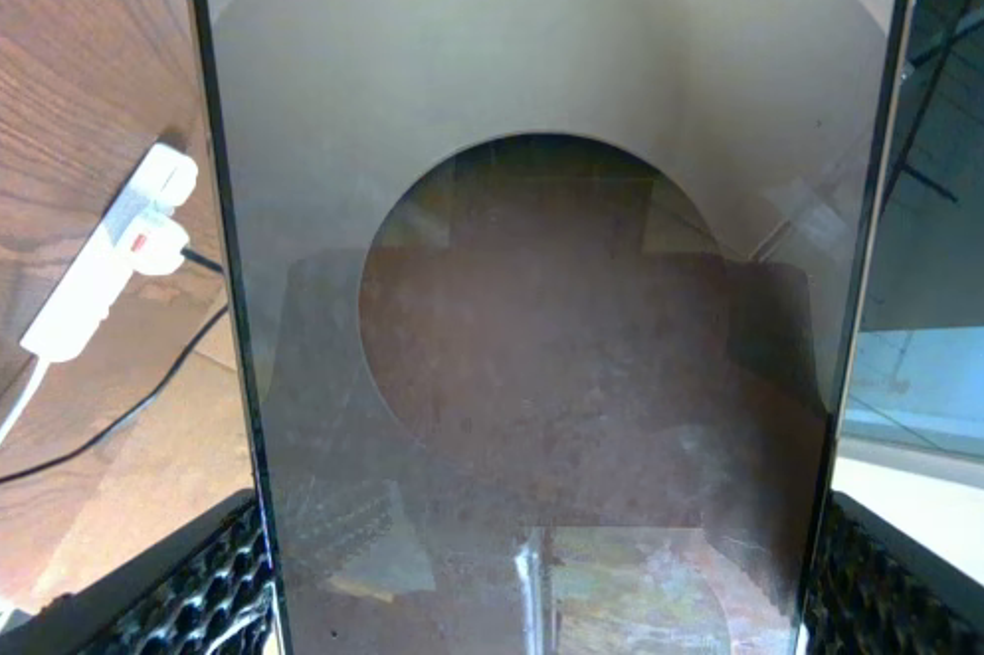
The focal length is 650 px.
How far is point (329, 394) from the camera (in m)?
0.085
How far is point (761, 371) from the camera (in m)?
0.085
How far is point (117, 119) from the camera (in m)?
0.494
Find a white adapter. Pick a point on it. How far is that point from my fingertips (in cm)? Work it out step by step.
Where the fingertips would meet: at (535, 527), depth: about 9.5 cm
White adapter: at (137, 240), depth: about 54.0 cm
Ahead = object depth - fingertip depth = 54.0 - 9.5 = 44.5 cm
Right of the fingertips: about -34.1 cm
Down from the fingertips: about -8.4 cm
Total distance = sqrt(ahead^2 + right^2 + down^2) = sqrt(44.5^2 + (-34.1)^2 + (-8.4)^2) = 56.7 cm
